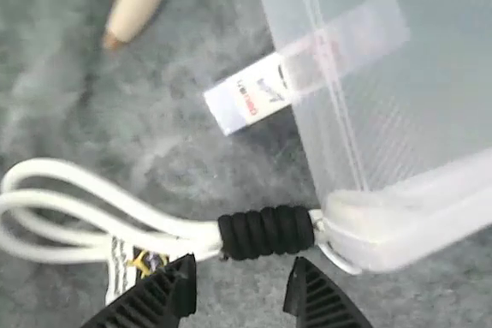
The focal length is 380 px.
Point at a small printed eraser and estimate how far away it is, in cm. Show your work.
Position in the image: (249, 96)
Edge pixels: (213, 114), (283, 78)
Span in pixels = √((283 − 213)² + (114 − 78)²) = 79 px
True span ≈ 2.6 cm
Depth = focal length × true span / span in pixels = 380 × 2.6 / 79 = 12.5 cm
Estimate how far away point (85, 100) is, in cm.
14.0
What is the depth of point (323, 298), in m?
0.109
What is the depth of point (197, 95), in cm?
13.4
